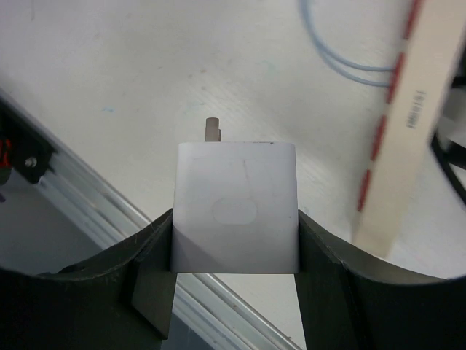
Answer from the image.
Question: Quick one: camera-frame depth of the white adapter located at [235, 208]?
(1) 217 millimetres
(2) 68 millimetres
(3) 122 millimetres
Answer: 3

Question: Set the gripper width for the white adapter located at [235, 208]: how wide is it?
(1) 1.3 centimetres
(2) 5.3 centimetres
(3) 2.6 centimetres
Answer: 2

